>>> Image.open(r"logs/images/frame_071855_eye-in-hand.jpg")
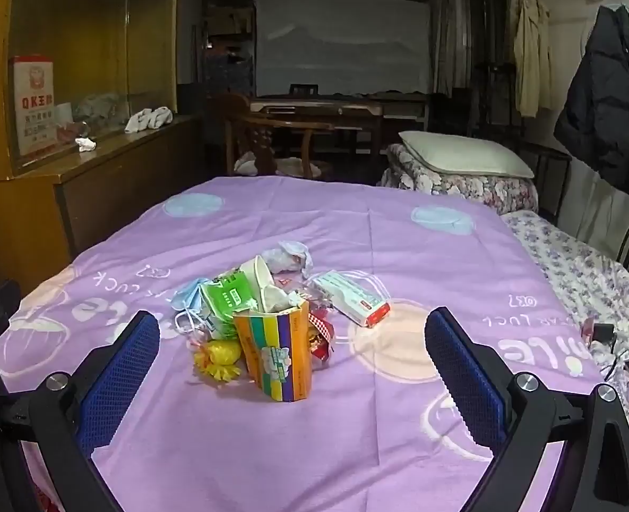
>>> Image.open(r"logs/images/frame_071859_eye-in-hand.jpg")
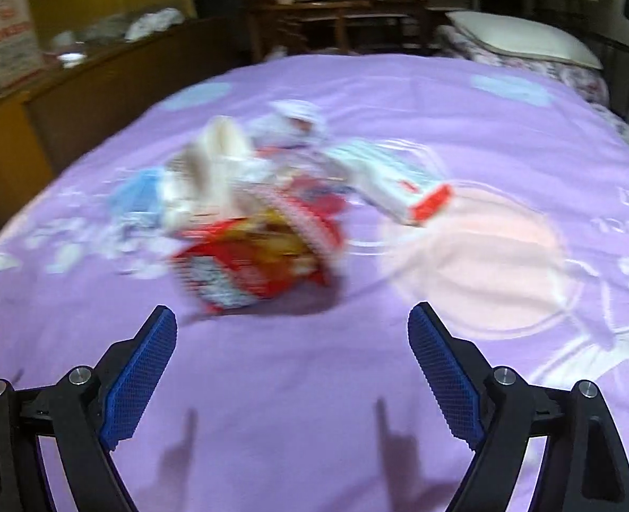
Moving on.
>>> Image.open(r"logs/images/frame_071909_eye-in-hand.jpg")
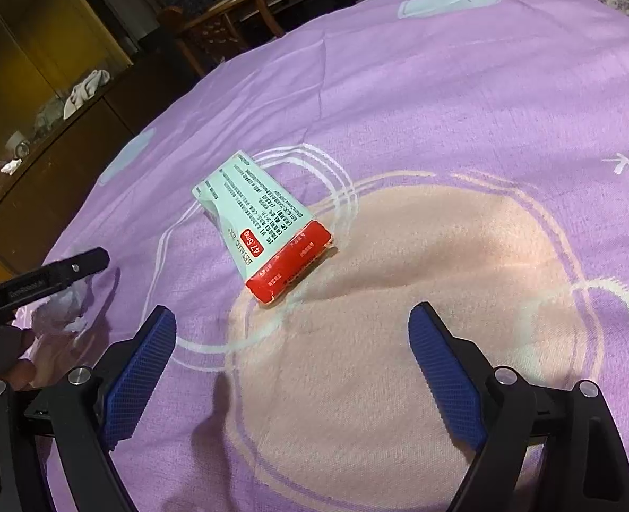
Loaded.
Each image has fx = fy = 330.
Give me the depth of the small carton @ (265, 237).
About 0.150 meters.
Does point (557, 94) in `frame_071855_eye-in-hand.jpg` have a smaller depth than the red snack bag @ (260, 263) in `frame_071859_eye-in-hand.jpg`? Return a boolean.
False
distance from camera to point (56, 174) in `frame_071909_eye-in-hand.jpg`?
About 0.543 meters.
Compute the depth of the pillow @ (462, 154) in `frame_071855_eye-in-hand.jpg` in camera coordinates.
About 1.394 meters.
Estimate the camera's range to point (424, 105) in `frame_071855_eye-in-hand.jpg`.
About 3.187 meters.
